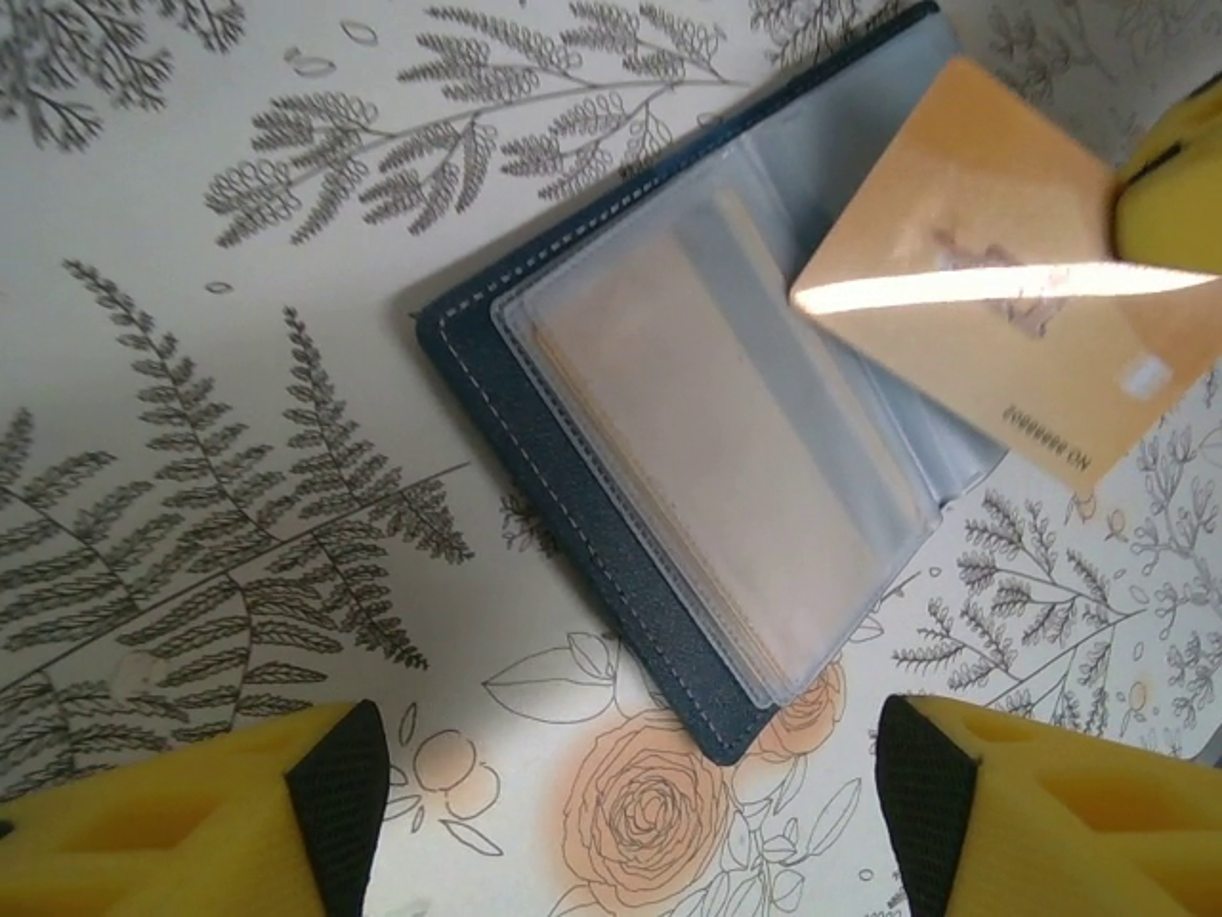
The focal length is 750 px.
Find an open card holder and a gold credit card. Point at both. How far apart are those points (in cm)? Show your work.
Open card holder: at (611, 539), depth ≈ 13.4 cm
Gold credit card: at (993, 325), depth ≈ 15.4 cm
Offset across the image ≈ 9.0 cm
Depth offset = 15.4 - 13.4 = 2.0 cm
Straight-line distance = √(offset across the image² + depth offset²) = √(9.0² + 2.0²) = 9.2 cm
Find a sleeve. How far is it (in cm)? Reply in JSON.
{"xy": [726, 459], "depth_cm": 14.3}
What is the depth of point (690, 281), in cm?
14.2
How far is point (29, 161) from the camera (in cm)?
10.1
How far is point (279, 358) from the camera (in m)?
0.115
